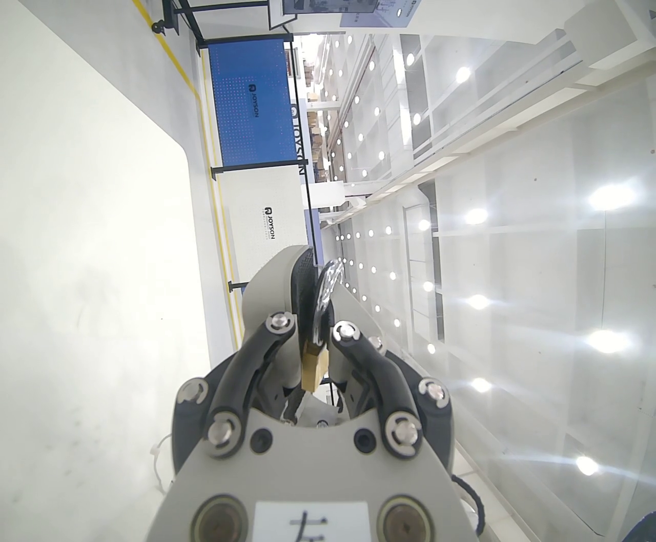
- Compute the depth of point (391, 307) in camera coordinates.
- 8543 millimeters
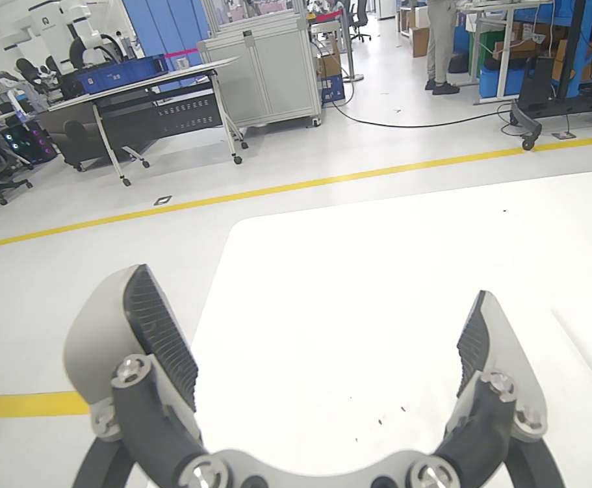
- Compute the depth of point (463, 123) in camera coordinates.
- 2371 millimeters
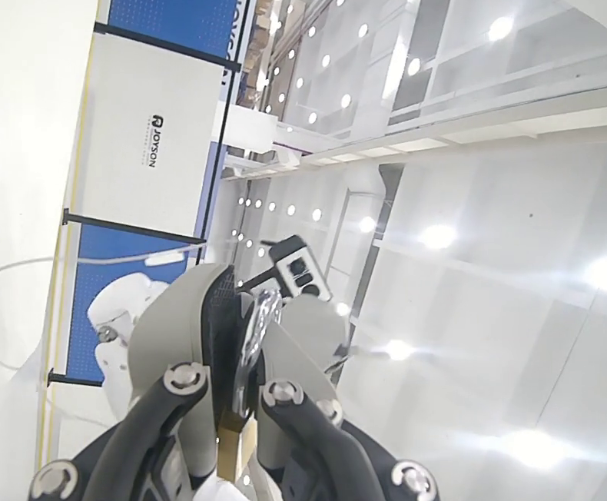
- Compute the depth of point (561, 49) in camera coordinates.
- 4914 millimeters
